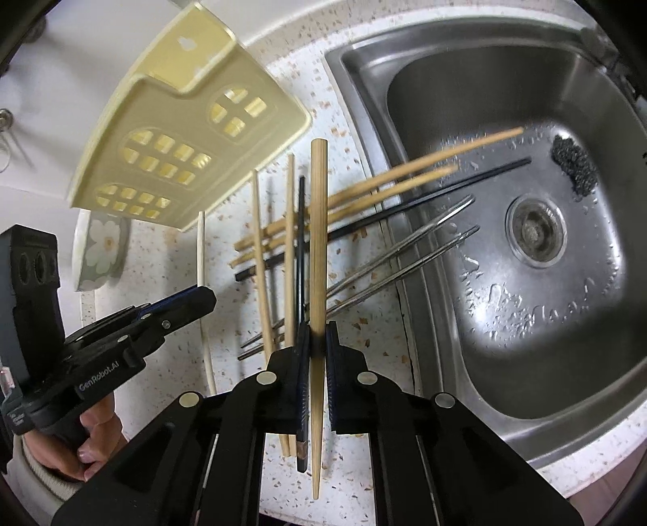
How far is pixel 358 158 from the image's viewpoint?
0.564ft

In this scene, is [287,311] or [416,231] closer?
[416,231]

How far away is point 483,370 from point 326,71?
0.407 metres

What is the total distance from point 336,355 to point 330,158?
0.151 meters

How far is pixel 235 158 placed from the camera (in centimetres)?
18.8

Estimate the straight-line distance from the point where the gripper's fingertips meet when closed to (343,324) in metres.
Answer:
0.040

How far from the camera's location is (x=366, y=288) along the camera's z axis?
16.2cm

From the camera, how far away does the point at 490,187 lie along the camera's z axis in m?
0.286

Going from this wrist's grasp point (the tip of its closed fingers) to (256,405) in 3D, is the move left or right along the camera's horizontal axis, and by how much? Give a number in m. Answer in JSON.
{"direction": "left", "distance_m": 0.020}

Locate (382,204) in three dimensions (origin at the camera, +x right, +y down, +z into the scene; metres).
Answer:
(0.041, -0.043, 0.153)

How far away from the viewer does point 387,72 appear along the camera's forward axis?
0.183 meters

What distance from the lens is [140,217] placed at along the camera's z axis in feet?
0.652

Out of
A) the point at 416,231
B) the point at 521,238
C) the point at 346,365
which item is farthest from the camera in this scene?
the point at 521,238

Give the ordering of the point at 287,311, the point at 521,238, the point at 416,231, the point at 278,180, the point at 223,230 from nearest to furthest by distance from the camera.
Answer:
1. the point at 416,231
2. the point at 287,311
3. the point at 278,180
4. the point at 223,230
5. the point at 521,238

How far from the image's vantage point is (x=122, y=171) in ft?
0.444

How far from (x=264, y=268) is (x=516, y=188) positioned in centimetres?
36.5

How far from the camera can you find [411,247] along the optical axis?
5.64 inches

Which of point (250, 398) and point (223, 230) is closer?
point (250, 398)

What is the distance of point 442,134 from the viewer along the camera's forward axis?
292 millimetres

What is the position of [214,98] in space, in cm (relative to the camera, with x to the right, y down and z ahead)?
(-7.0, -11.5, 12.6)

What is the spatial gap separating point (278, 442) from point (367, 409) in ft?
0.537

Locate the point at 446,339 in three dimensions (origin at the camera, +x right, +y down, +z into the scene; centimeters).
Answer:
(8.0, 4.3, 13.6)

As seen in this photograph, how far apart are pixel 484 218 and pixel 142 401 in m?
0.613

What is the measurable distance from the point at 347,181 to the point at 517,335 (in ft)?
0.999

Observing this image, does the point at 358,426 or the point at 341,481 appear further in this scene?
the point at 341,481

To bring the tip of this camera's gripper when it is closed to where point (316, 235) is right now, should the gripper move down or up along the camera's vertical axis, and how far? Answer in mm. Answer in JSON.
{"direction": "up", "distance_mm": 52}

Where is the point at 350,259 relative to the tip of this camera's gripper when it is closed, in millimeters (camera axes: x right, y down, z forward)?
(21, -44, 39)
